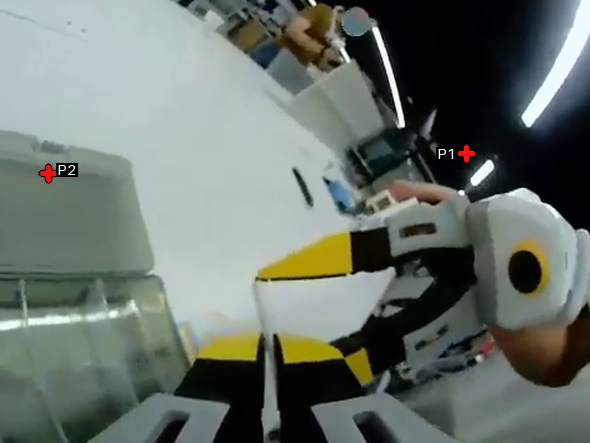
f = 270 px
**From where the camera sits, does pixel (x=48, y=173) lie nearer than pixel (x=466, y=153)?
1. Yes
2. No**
1.

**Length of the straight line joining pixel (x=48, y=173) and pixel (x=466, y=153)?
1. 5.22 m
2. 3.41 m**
1.

